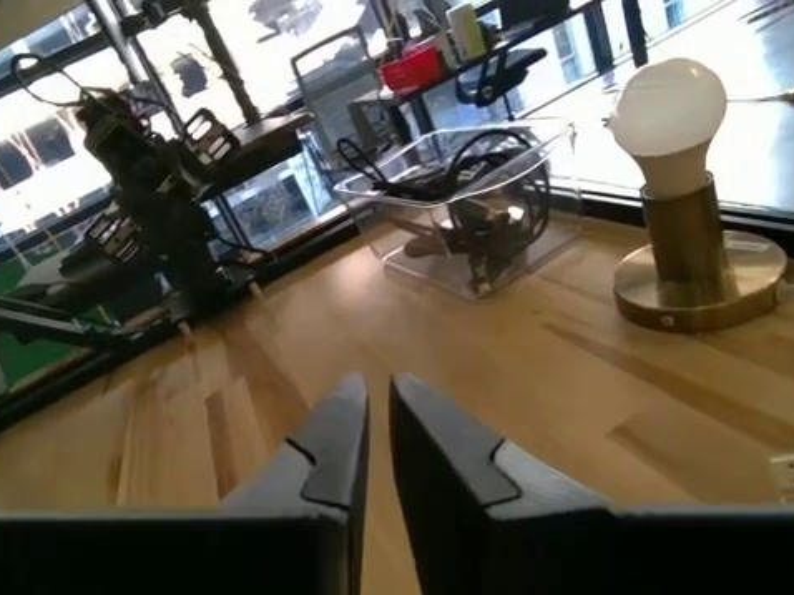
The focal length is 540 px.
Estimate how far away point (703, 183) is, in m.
0.31
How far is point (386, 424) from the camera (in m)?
0.38
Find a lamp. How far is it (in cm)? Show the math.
Pixel: (696, 283)
Endpoints: (694, 61), (702, 329)
Apparent span = √((702 - 694)² + (329 - 61)²) = 268 px
True span ≈ 15.3 cm
Distance from the camera = focal length · true span / apparent span = 540 · 15.3 / 268 = 30.8 cm
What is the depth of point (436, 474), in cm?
7.4
